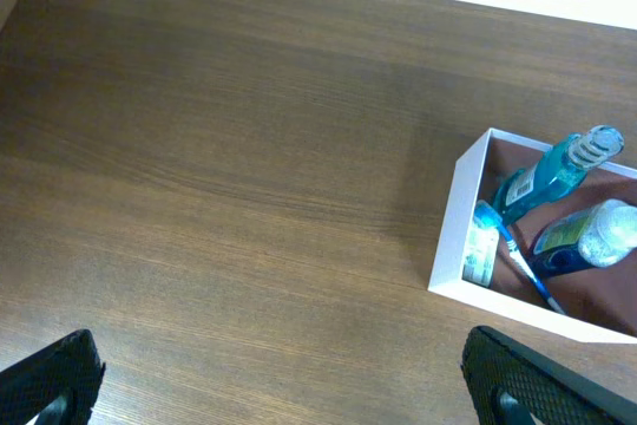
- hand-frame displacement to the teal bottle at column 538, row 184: 271 mm right; 81 mm down; 314 mm forward
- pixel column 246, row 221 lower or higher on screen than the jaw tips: higher
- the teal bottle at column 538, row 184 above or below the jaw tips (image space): above
